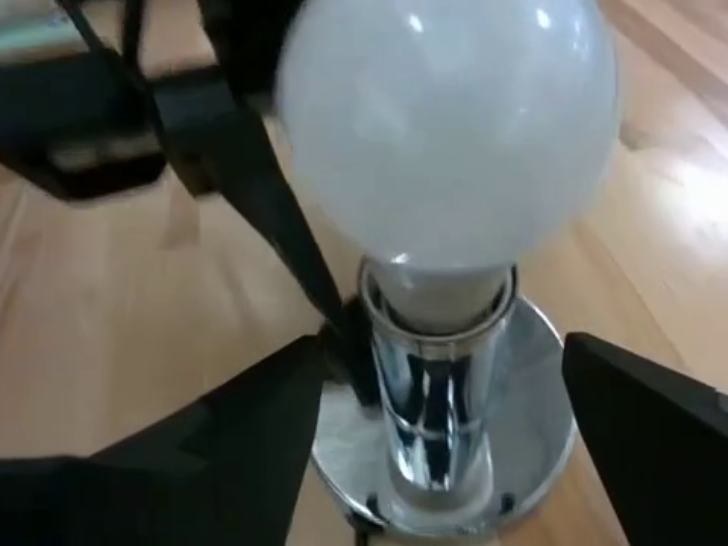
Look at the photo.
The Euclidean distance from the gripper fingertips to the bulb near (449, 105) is 56 mm.
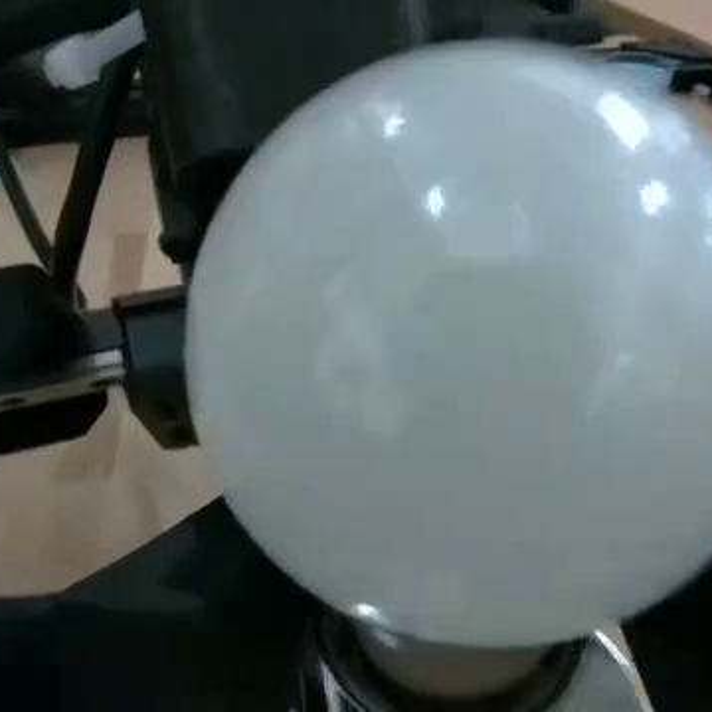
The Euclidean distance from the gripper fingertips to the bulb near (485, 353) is 56 mm.
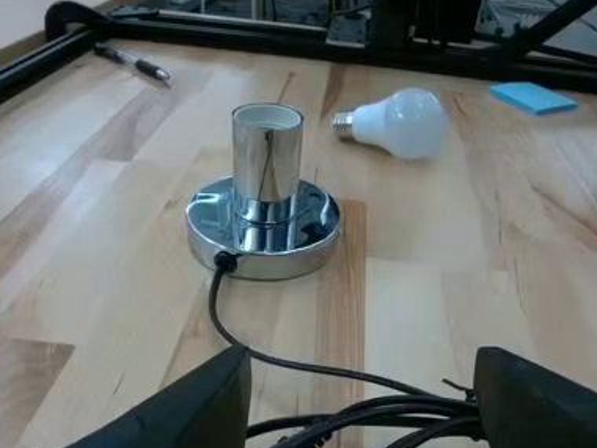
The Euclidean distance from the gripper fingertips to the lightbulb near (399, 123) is 340 mm.
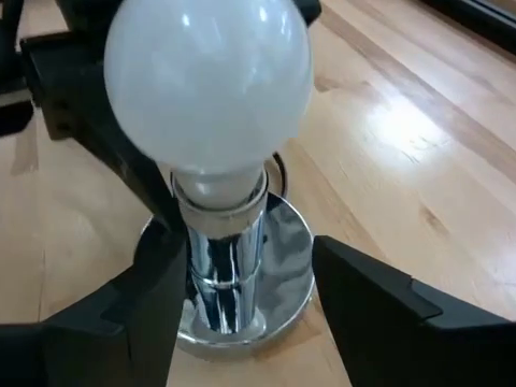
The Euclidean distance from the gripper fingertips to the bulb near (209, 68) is 58 mm.
